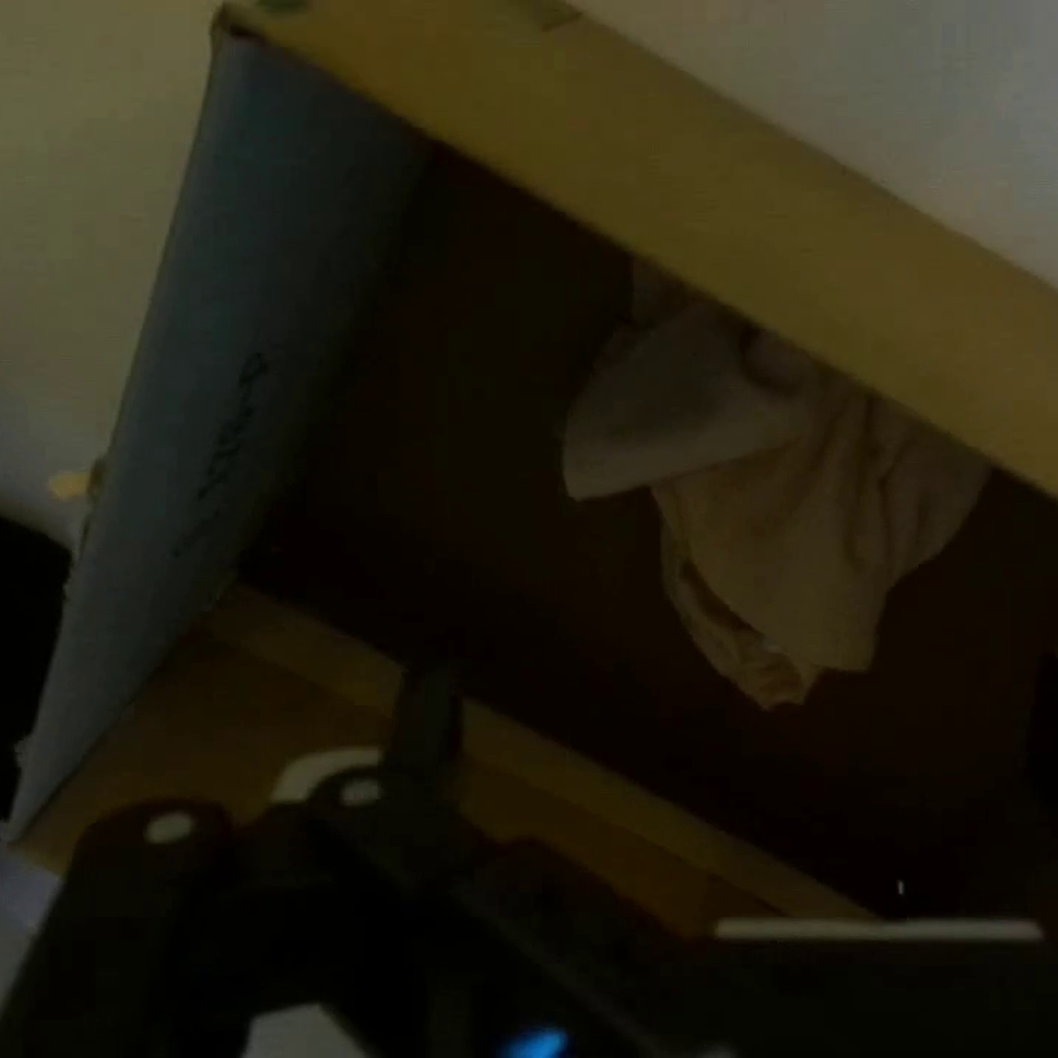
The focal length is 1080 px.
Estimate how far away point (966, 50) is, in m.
0.46
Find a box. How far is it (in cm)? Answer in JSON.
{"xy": [850, 272], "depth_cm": 33.1}
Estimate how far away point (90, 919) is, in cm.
9.4
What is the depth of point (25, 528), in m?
0.72
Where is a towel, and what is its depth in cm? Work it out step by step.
Pixel: (785, 498)
Endpoints: (575, 401), (889, 591)
Span in pixels = √((889 - 575)² + (591 - 401)²) = 367 px
Real span ≈ 18.8 cm
Depth = focal length · real span / span in pixels = 1080 · 18.8 / 367 = 55.3 cm
